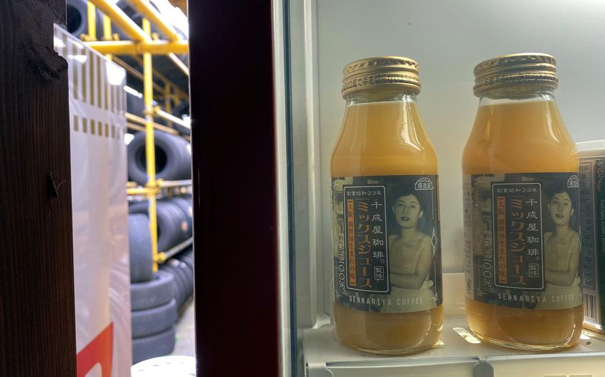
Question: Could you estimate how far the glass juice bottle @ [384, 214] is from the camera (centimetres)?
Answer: Roughly 26 centimetres from the viewpoint.

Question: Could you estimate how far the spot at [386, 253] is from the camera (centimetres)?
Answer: Roughly 26 centimetres from the viewpoint.

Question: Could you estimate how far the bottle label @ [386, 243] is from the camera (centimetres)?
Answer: Roughly 26 centimetres from the viewpoint.

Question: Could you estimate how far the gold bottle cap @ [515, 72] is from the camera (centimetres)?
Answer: Roughly 26 centimetres from the viewpoint.

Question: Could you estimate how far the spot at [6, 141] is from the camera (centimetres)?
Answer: Roughly 19 centimetres from the viewpoint.

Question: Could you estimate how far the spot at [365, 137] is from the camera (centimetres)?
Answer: Roughly 27 centimetres from the viewpoint.

